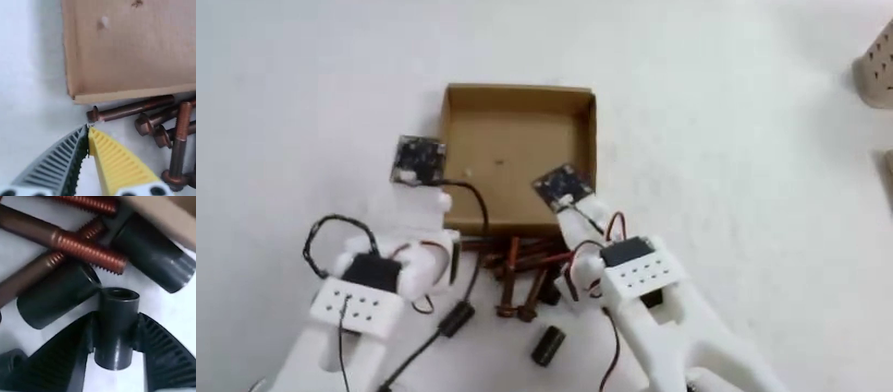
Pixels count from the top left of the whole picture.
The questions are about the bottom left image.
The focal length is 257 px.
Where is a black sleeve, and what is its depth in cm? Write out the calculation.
Pixel: (115, 335)
Endpoints: (112, 370), (120, 287)
Span in the image = √((120 - 112)² + (370 - 287)²) = 83 px
Physical span ≈ 3.8 cm
Depth = focal length · physical span / span in the image = 257 · 3.8 / 83 = 11.8 cm
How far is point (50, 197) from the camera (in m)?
0.105
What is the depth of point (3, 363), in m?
0.119
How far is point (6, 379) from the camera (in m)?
0.083
